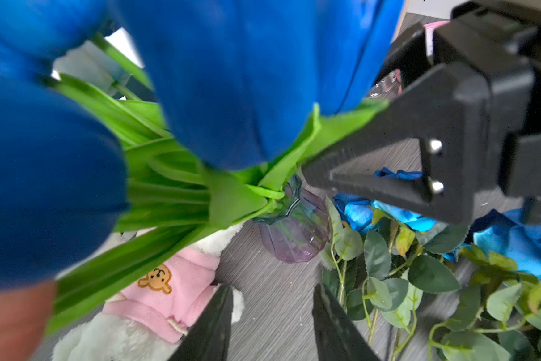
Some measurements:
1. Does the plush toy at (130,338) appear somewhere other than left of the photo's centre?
no
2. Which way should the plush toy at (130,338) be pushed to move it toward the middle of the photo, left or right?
right
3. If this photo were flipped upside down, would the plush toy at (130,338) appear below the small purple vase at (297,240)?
no
